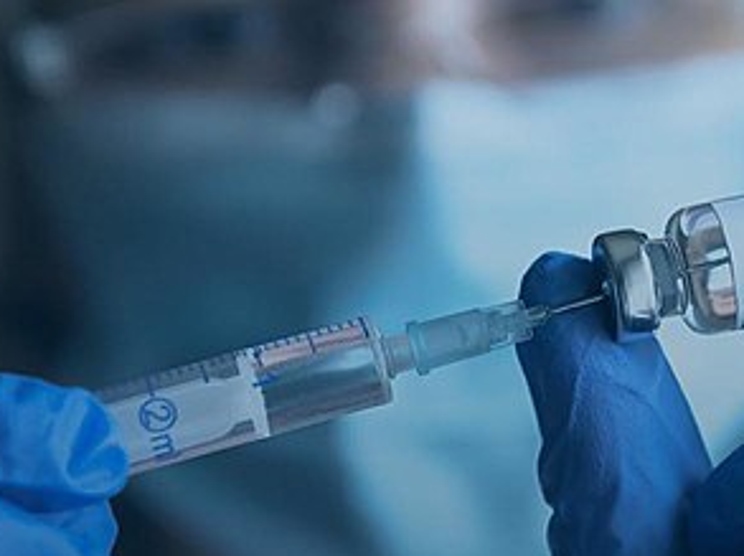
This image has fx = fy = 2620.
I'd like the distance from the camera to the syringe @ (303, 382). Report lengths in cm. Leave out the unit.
33.8
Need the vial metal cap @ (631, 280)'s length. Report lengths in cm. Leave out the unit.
1.3
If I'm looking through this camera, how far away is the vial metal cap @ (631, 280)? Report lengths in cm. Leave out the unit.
33.0
